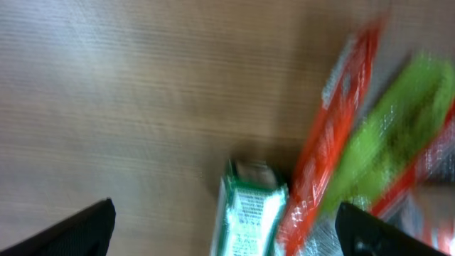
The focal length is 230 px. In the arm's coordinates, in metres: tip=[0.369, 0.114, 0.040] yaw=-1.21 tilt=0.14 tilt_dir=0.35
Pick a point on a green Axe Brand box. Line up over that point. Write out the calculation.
Green Axe Brand box: pixel (253, 188)
Going straight down, the gripper lands at: (225, 173)
Offset right in the image ~ 0.014 m
Offset up in the image ~ -0.004 m
Image right, in the arm's axes = (cos(yaw), sin(yaw)) = (cos(-1.21), sin(-1.21)) = (0.353, -0.936)
Image up, in the arm's axes = (-sin(yaw), cos(yaw)) = (0.936, 0.353)
Move = offset right * image right + offset up * image up = 0.014 * (0.353, -0.936) + (-0.004) * (0.936, 0.353) = (0.001, -0.015) m
Goal = tip + move = (0.369, 0.114) + (0.001, -0.015) = (0.370, 0.099) m
Distance to move = sqrt(0.001**2 + (-0.015)**2) = 0.015 m
Lined up to begin with (within 0.02 m)? 0.015 < 0.02, so yes
